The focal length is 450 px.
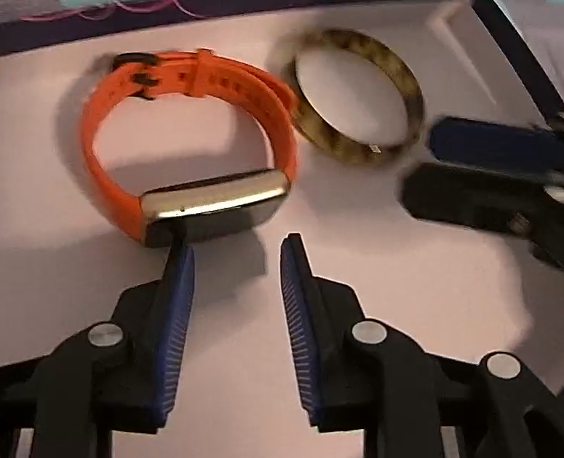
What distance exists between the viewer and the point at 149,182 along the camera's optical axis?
0.14m

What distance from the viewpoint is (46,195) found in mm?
122

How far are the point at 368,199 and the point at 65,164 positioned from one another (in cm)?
10.5

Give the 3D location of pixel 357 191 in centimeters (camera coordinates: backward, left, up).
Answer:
(-16.0, -2.7, 1.3)

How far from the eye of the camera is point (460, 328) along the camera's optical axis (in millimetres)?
159

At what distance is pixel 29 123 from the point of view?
0.12m

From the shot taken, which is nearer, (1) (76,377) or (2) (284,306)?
(1) (76,377)

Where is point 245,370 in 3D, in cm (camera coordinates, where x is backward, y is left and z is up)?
(-12.9, 1.0, -4.3)

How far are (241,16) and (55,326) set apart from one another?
0.402ft

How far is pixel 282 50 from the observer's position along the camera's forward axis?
166 millimetres

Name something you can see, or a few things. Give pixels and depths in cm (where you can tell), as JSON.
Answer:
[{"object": "tortoiseshell bangle", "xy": [359, 111]}, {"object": "orange watch", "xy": [191, 140], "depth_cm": 14.4}]

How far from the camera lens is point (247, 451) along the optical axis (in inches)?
4.78

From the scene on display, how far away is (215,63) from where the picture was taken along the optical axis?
0.14 metres

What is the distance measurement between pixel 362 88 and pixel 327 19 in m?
0.03

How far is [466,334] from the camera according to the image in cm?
15.9

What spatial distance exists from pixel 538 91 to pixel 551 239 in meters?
0.12

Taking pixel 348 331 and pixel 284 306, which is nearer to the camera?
pixel 348 331

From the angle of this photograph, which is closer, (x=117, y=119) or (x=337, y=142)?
(x=117, y=119)
